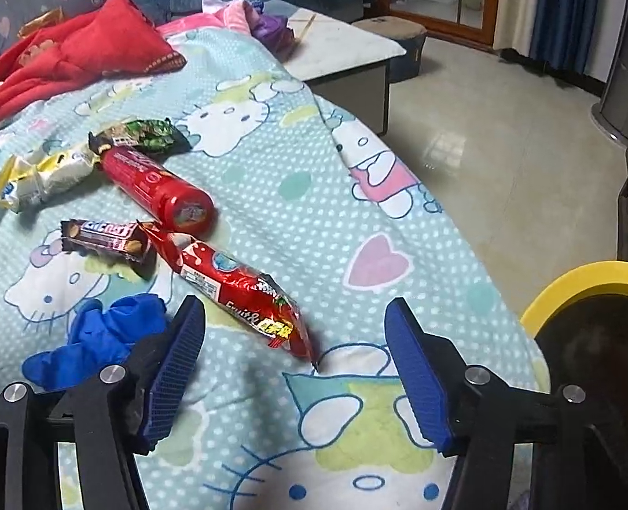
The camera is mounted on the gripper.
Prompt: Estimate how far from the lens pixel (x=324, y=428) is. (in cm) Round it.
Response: 12 centimeters

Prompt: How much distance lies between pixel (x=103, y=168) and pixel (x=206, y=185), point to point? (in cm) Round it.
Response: 8 centimeters

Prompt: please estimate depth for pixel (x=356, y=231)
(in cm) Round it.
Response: 18 centimeters

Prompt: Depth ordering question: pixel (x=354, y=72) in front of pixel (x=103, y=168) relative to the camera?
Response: No

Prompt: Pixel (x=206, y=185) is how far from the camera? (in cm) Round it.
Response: 22 centimeters

